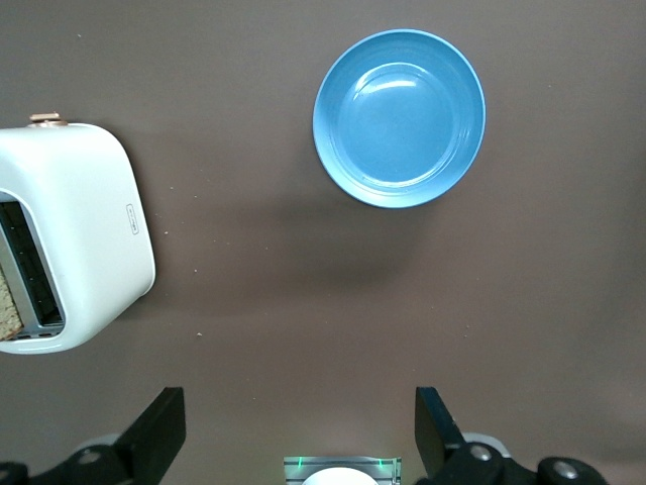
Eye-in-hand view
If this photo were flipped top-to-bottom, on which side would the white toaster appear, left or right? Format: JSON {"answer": "left"}
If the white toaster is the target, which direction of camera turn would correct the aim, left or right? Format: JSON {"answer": "left"}
